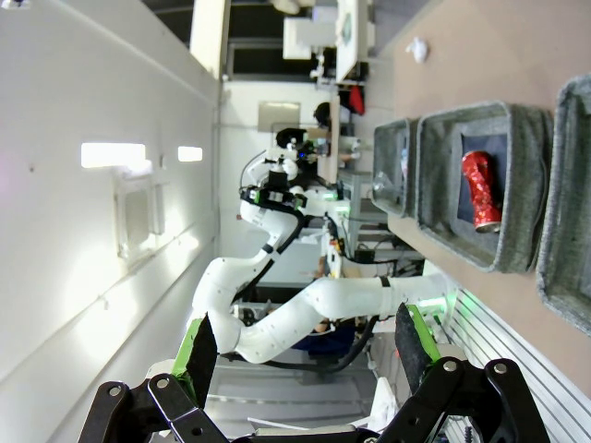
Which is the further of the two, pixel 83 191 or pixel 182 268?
pixel 182 268

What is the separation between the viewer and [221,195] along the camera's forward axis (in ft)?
18.941

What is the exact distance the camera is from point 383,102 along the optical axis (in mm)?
4061

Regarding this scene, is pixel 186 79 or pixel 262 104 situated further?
pixel 262 104

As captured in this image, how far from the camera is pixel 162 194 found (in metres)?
3.360

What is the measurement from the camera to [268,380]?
160.51 inches

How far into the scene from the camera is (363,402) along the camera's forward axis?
12.435ft

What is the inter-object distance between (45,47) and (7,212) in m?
0.962

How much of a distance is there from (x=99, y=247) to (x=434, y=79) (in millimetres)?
2362

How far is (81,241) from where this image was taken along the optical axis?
1973 millimetres

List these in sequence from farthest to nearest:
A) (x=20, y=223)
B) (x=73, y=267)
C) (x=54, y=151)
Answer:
(x=73, y=267) → (x=54, y=151) → (x=20, y=223)

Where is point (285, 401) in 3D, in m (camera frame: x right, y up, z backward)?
(-0.092, -2.072, -3.732)

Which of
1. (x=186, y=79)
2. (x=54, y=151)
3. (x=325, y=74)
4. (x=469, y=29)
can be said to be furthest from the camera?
(x=325, y=74)

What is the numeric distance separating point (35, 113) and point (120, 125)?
1.060 meters

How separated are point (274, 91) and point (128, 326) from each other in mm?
4786

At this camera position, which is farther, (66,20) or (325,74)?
(325,74)

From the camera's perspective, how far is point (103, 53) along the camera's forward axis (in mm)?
1994

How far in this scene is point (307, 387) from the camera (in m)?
4.016

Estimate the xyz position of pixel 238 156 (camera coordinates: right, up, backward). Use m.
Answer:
(-0.957, 1.282, -5.775)

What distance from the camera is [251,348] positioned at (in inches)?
36.35

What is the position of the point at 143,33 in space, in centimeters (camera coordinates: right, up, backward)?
(-139.9, 183.2, -256.0)

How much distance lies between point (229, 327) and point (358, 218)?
60.98 inches

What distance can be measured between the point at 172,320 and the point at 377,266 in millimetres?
2358
